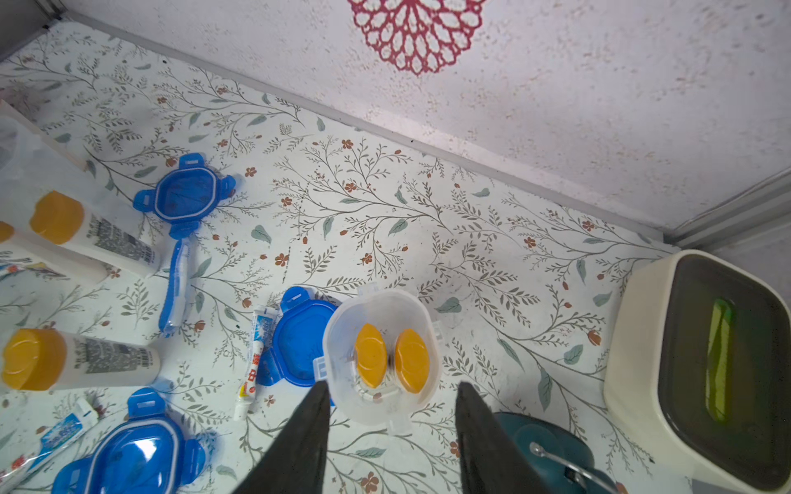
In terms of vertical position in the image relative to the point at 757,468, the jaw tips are further up.
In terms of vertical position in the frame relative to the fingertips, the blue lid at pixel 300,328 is further up.
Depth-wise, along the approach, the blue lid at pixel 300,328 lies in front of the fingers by 0.181 metres.
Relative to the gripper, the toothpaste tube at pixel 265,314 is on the left.
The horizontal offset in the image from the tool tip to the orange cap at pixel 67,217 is 0.287 metres to the left.
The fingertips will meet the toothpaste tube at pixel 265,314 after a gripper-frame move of 0.149 metres to the left, 0.125 metres down and 0.187 metres forward.
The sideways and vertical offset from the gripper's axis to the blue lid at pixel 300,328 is 0.108 metres to the left and 0.138 metres down.
